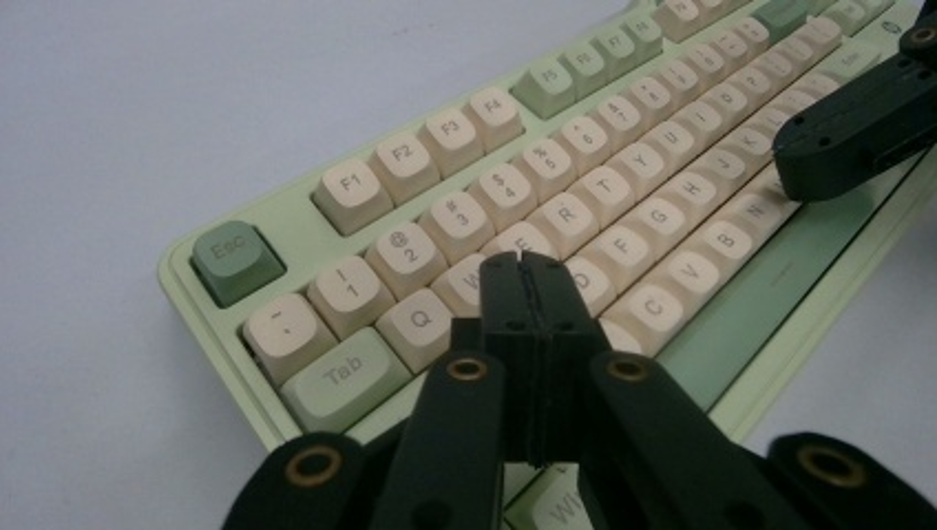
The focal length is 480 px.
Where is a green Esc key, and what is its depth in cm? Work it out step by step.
Location: (235, 261)
Edge pixels: (214, 227), (252, 290)
Size in pixels = sqrt((252 - 214)**2 + (290 - 227)**2) = 74 px
Actual size ~ 1.9 cm
Distance = focal length * actual size / size in pixels = 480 * 1.9 / 74 = 12.3 cm
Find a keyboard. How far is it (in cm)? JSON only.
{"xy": [593, 164], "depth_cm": 16.4}
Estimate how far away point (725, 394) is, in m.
0.13
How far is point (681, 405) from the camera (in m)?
0.06
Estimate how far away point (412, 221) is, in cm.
13.8
